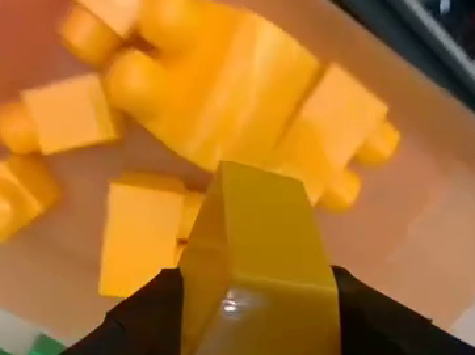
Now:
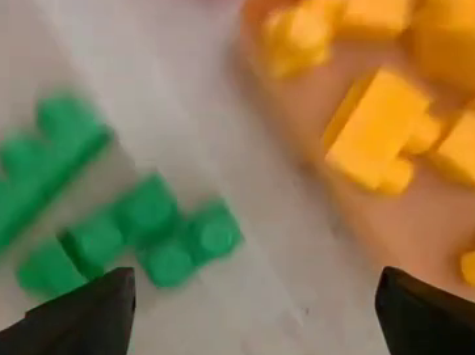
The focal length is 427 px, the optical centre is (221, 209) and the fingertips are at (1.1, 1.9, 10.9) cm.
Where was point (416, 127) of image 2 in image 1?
[181, 222]
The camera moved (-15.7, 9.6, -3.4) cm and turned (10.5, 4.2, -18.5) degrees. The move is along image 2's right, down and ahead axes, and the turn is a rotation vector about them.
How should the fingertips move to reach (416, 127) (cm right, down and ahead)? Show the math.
Match in image 1: (181, 222)
Lens distortion: small
Without the rotation = (181, 222) rotated by (-10.5, -4.2, 18.5) degrees = (134, 282)
Shift in x = 134 - 416 = -282 px
Pixels from centre = 134 - 221 = -87 px
Depth = (focal length * move right - pixels from centre * move ahead) / shift = (427 * (-15.7) - (-87) * (-3.4)) / (-282) = (-6703.9 - 295.8) / (-282) = -6999.7 / (-282) = 24.8 cm
Right of the camera = (x - centre x) * depth / focal length = (416 - 221) * 24.8 / 427 = 11.3 cm
Down from the camera = (y - centre y) * depth / focal length = (127 - 209) * 24.8 / 427 = -4.8 cm
Offset = (right, down, depth) - fingertips = (11.3, -4.8, 24.8) - (1.1, 1.9, 10.9) = (10.2, -6.7, 13.9) cm
Would closing now pinch that exact spot? no
